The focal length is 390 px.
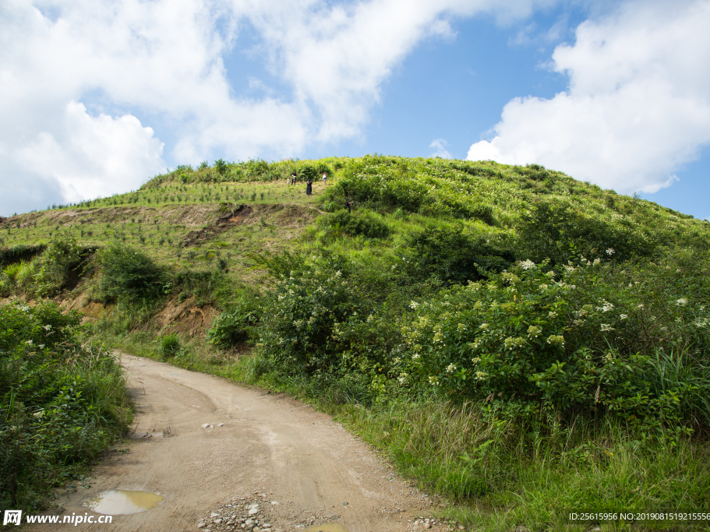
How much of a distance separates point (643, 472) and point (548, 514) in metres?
1.02

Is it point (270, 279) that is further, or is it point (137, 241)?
point (137, 241)

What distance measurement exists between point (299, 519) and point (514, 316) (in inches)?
131

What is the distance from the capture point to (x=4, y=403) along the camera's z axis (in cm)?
458

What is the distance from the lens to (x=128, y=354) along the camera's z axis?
12.9 metres

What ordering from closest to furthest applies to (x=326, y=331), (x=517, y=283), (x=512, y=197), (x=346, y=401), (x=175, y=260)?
(x=517, y=283) → (x=346, y=401) → (x=326, y=331) → (x=175, y=260) → (x=512, y=197)

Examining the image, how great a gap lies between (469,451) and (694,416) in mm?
2428

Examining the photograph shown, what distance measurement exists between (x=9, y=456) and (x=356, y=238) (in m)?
14.7

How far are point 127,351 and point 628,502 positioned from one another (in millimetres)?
13908

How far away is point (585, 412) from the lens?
4648mm

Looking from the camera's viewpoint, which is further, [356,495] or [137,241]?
[137,241]

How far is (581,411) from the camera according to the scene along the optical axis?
4.65 meters

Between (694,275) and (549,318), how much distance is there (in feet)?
28.0

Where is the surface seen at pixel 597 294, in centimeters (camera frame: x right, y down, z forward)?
(322, 37, 532)

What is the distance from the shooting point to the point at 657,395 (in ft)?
14.8

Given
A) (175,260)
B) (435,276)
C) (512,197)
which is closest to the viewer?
(435,276)

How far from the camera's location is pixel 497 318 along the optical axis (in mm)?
5126

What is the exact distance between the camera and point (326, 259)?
12452mm

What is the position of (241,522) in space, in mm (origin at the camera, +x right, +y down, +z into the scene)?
(-1040, 2355, 3608)

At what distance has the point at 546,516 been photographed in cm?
340

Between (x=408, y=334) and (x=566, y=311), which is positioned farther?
(x=408, y=334)

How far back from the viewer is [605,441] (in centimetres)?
427

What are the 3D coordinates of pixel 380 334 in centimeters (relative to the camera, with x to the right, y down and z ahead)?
(55, 147, 849)
